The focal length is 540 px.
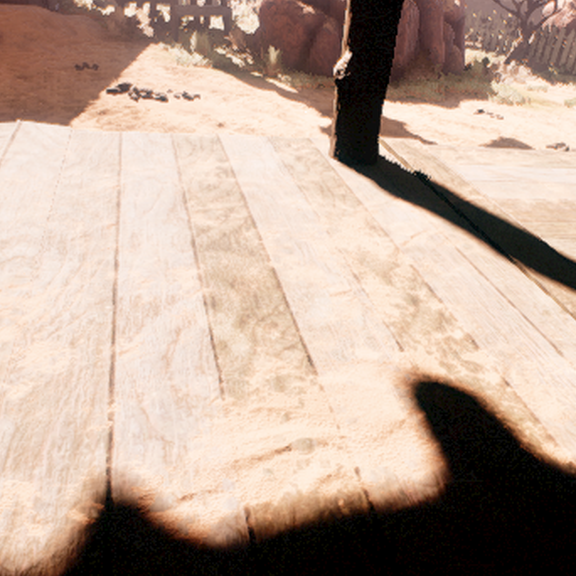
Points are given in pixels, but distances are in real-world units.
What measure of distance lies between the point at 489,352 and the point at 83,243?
143 cm

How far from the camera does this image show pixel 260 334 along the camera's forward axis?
1.57m

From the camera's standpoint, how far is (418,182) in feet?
9.58

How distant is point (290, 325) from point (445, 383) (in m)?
0.48

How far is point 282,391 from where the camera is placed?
4.43ft

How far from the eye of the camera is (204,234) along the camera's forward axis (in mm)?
2129

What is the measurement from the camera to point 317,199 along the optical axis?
2.57 meters

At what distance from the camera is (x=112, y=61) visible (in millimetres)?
9901

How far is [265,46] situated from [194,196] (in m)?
9.10

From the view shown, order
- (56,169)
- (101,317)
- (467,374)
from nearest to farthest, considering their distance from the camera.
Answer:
(467,374), (101,317), (56,169)

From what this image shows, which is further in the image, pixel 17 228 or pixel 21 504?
pixel 17 228

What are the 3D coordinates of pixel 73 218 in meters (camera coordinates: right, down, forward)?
(-0.80, -0.24, 2.18)

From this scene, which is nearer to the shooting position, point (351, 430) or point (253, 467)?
point (253, 467)

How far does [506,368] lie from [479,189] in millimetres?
1562

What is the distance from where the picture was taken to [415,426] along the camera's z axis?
1268 mm

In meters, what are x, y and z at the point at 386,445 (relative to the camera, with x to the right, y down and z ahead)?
(0.23, 0.37, 1.20)

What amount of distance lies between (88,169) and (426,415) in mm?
2012

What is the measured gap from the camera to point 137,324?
159 centimetres

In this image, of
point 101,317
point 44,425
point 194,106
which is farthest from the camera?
point 194,106

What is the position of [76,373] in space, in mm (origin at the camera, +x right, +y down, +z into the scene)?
(-530, 222, 1385)

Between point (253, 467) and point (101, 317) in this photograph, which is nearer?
point (253, 467)

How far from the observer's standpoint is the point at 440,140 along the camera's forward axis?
25.2ft

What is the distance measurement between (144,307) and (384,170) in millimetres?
1801
